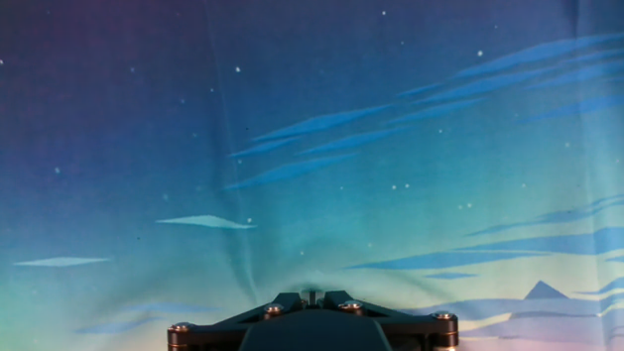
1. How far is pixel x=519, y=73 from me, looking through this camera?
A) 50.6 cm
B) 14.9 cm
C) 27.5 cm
C) 27.5 cm
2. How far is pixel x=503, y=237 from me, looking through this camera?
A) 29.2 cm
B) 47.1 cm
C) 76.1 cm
A) 29.2 cm
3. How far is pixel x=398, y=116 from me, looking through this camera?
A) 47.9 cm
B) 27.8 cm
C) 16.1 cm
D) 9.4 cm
B) 27.8 cm
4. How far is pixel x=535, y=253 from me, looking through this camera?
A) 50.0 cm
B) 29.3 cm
B) 29.3 cm
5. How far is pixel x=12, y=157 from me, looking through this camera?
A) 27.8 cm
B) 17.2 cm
A) 27.8 cm
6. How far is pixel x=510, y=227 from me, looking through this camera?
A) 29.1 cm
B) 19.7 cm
A) 29.1 cm
